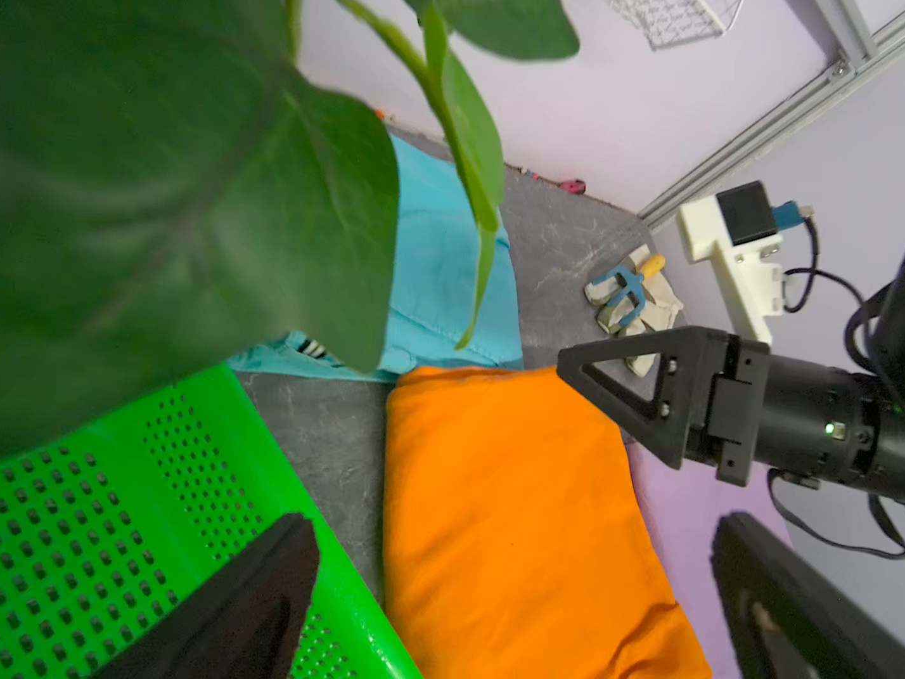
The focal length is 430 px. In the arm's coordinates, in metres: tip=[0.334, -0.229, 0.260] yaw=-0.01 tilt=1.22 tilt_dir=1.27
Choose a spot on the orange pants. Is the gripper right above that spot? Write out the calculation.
Orange pants: pixel (520, 511)
Where the gripper would land: (260, 598)
Error right in the picture ≈ 0.174 m
Error up in the picture ≈ 0.061 m
Picture right, in the arm's axes = (cos(yaw), sin(yaw)) = (cos(-0.01), sin(-0.01)) = (1.000, -0.010)
Picture up, in the arm's axes = (-sin(yaw), cos(yaw)) = (0.010, 1.000)
Move = error right × picture right + error up × picture up = 0.174 × (1.000, -0.010) + 0.061 × (0.010, 1.000) = (0.175, 0.059) m
New position = tip + move = (0.334, -0.229) + (0.175, 0.059) = (0.509, -0.170) m
Length of the move = √(0.175² + 0.059²) = 0.185 m
Lined up (within 0.02 m)? 0.185 ≥ 0.02, so no
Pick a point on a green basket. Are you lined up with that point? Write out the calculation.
Green basket: pixel (59, 544)
Where the gripper would land: (260, 598)
Error right in the picture ≈ -0.094 m
Error up in the picture ≈ 0.017 m
Picture right, in the arm's axes = (cos(yaw), sin(yaw)) = (cos(-0.01), sin(-0.01)) = (1.000, -0.010)
Picture up, in the arm's axes = (-sin(yaw), cos(yaw)) = (0.010, 1.000)
Move = error right × picture right + error up × picture up = -0.094 × (1.000, -0.010) + 0.017 × (0.010, 1.000) = (-0.094, 0.018) m
New position = tip + move = (0.334, -0.229) + (-0.094, 0.018) = (0.240, -0.211) m
Length of the move = √((-0.094)² + 0.018²) = 0.096 m
Lined up (within 0.02 m)? 0.096 ≥ 0.02, so no
